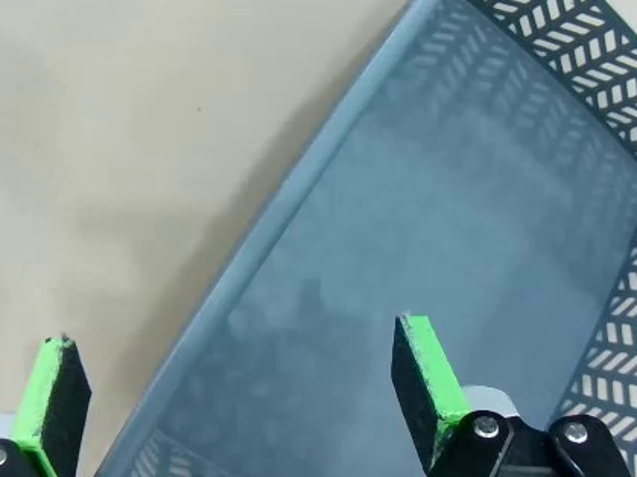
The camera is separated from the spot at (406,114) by 27.3cm.
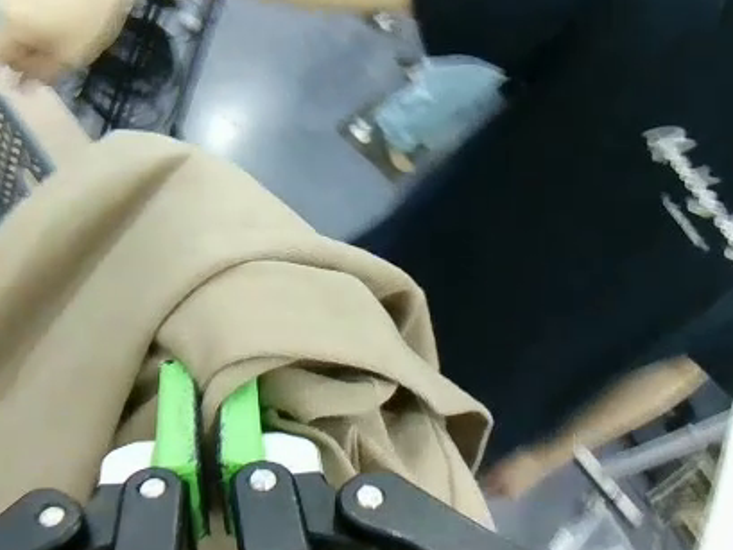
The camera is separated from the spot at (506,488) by 80.0cm.
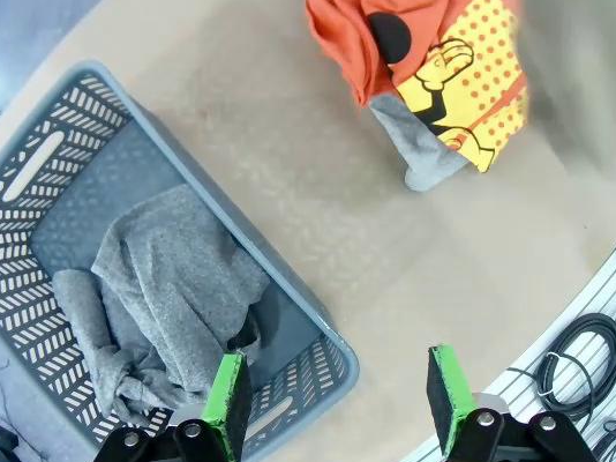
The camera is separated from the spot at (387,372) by 40.1cm.
